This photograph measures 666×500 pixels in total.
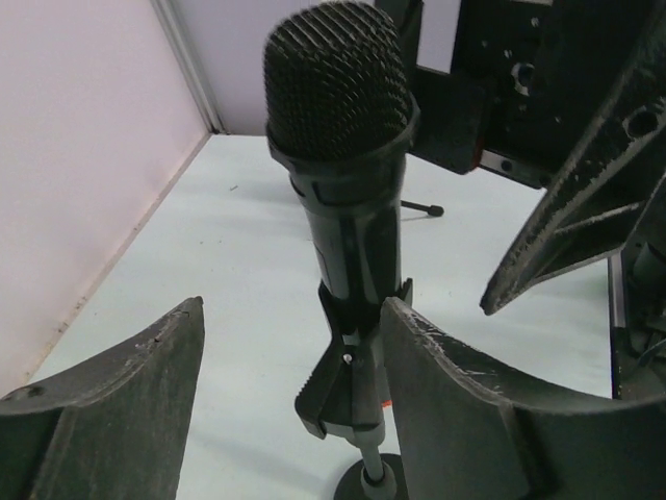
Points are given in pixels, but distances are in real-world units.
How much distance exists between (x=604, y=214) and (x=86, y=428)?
0.627 feet

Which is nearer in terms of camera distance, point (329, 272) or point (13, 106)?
point (329, 272)

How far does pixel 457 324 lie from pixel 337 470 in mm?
218

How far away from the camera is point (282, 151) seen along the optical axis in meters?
0.142

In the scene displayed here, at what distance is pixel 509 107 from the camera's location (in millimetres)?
227

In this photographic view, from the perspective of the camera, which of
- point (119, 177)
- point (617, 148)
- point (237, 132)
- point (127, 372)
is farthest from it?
point (237, 132)

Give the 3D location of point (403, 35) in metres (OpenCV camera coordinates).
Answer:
(0.032, -0.100, 0.211)

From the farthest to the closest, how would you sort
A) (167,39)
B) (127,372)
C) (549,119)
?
1. (167,39)
2. (549,119)
3. (127,372)

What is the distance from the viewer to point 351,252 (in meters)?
0.171

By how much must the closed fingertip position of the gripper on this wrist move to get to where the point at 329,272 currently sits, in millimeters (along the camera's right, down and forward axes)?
(12, -10, 36)

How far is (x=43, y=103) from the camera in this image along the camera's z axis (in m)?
0.600

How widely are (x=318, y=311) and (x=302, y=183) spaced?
45.9 cm

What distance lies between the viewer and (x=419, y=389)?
0.339ft

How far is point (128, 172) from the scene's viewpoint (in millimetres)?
763

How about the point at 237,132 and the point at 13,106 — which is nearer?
the point at 13,106

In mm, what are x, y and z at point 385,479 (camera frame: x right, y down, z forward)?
(37, 162, 319)

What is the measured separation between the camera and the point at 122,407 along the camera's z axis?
0.077m

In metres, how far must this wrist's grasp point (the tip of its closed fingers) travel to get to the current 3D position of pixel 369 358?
0.067

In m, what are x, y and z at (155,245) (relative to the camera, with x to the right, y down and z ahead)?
(-0.301, -0.008, 0.737)

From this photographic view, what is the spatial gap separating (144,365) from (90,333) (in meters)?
0.643

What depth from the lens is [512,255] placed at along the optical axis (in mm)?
169

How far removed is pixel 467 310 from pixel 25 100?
25.45 inches

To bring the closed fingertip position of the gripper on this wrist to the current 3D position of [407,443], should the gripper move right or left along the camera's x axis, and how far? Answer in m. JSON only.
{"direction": "right", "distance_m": 0.033}

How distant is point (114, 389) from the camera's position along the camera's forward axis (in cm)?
7.4

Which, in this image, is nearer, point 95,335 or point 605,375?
point 605,375

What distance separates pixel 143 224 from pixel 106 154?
0.137m

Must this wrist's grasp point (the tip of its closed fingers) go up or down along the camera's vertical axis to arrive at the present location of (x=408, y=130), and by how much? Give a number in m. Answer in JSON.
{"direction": "up", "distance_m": 0.056}
